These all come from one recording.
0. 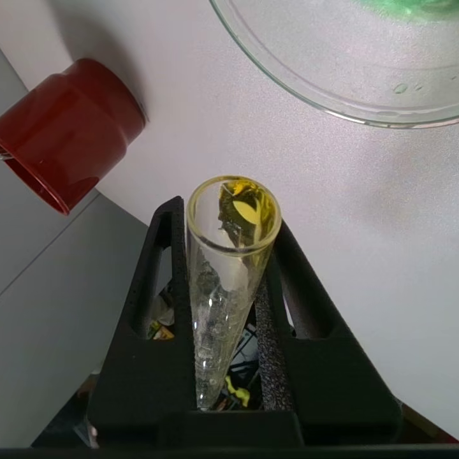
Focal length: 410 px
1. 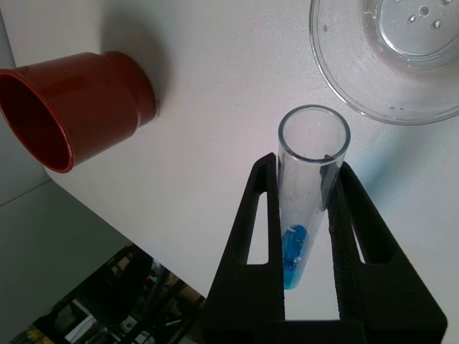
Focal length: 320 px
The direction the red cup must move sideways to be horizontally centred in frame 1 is right.
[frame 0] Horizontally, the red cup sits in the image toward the left.
